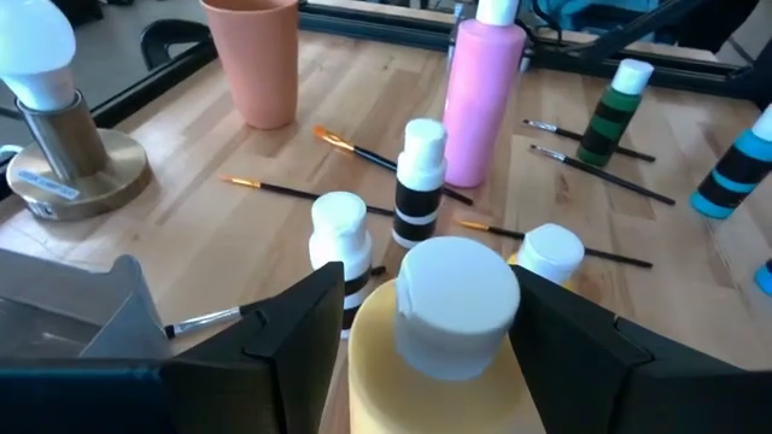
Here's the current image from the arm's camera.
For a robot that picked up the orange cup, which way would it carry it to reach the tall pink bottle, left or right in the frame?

right

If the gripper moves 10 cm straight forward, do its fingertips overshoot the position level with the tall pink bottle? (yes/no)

No

